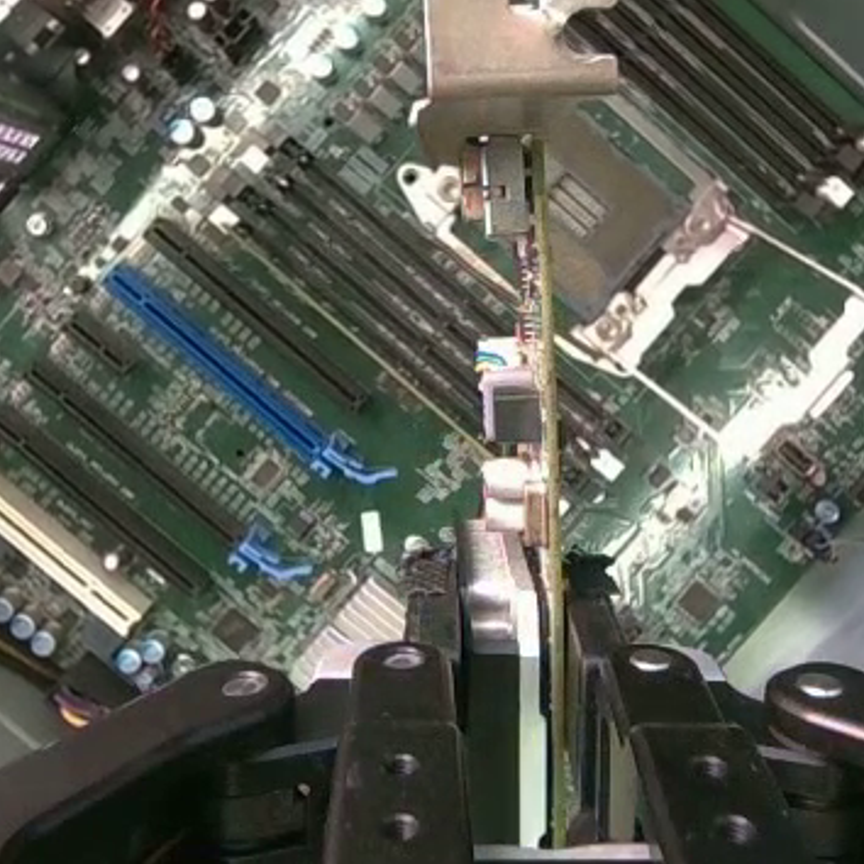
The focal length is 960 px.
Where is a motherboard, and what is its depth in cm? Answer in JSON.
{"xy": [179, 413], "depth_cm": 31.9}
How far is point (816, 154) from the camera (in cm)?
31.9
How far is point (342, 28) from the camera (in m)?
0.31
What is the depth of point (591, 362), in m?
0.32
